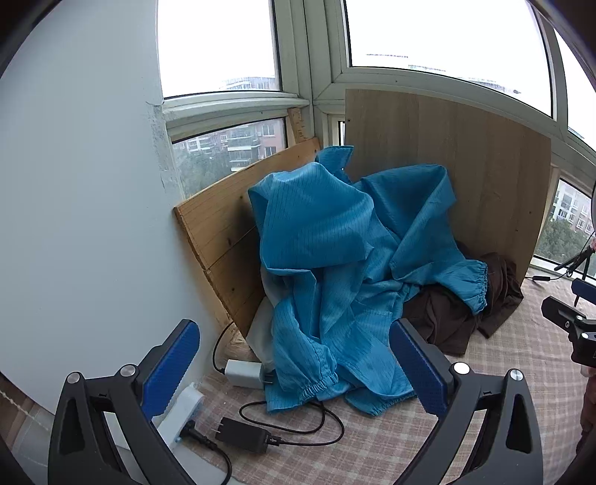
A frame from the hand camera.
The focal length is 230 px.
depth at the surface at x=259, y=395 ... 302 millimetres
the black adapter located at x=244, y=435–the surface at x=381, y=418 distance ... 192 millimetres
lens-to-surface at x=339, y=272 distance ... 363 millimetres
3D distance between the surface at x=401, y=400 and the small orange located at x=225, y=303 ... no small orange in this image
